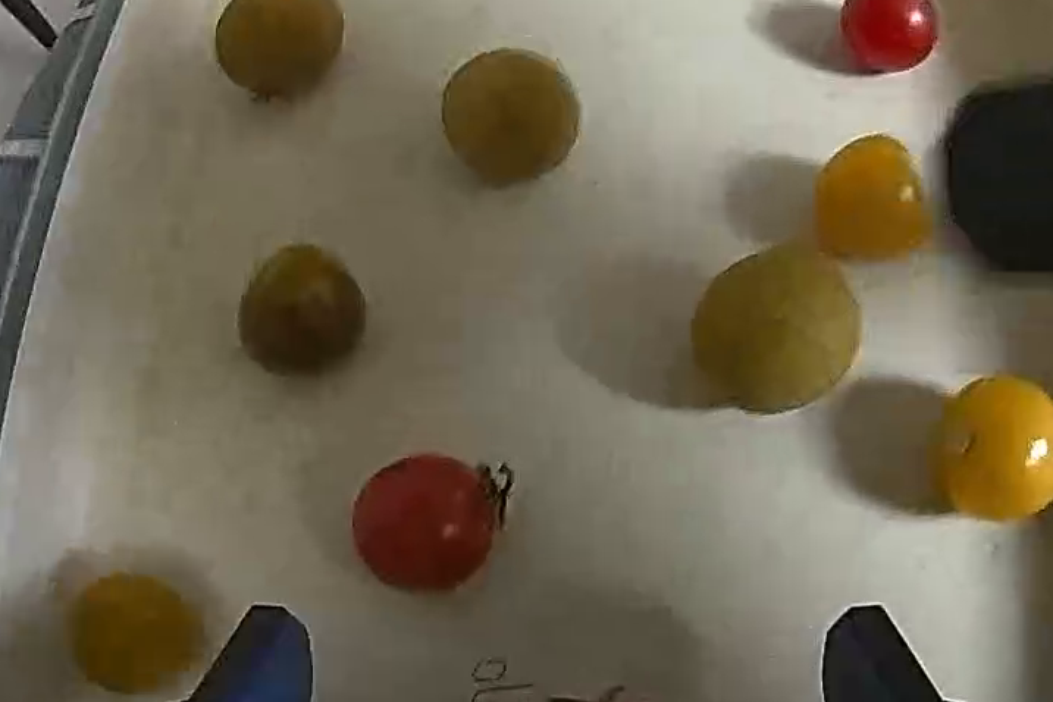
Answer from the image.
Looking through the camera, the red cherry tomato at (429, 516) is about 13.3 cm away.
The physical width of the red cherry tomato at (429, 516) comes out to 2.2 cm.
